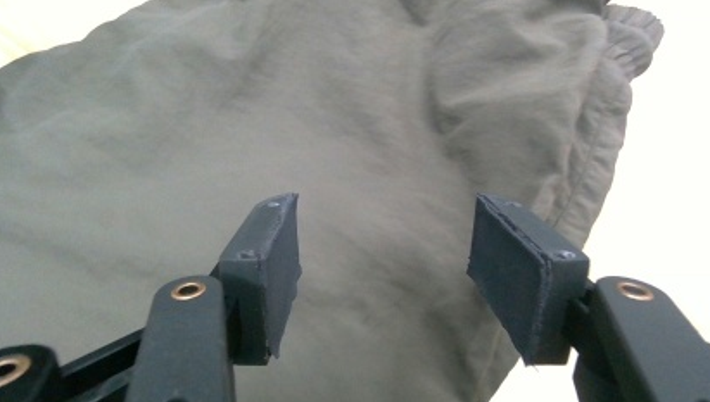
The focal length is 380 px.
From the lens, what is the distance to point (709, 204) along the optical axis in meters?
0.152

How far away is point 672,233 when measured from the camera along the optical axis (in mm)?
147

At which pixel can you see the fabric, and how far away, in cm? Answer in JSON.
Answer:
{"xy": [249, 140], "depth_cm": 17.0}

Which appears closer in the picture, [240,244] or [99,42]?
[240,244]

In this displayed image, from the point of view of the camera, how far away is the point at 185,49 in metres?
0.183

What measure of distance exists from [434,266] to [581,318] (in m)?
0.066

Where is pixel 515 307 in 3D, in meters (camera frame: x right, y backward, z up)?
(0.034, -0.079, -0.023)

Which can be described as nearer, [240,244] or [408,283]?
[240,244]

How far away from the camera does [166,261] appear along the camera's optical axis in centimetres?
13.8

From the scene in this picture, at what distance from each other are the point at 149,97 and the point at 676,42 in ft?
0.892

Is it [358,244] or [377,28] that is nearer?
[358,244]

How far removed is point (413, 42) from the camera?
7.03 inches

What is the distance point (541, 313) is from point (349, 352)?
0.072m

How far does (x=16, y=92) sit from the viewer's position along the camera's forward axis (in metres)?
0.188

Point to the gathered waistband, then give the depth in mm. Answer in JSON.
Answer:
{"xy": [629, 37], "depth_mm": 172}

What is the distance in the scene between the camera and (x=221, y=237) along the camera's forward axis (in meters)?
0.142

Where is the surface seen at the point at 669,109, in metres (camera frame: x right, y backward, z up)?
(0.150, -0.177, 0.044)

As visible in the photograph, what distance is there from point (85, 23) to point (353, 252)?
0.229m

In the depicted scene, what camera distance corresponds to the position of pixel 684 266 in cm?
14.1
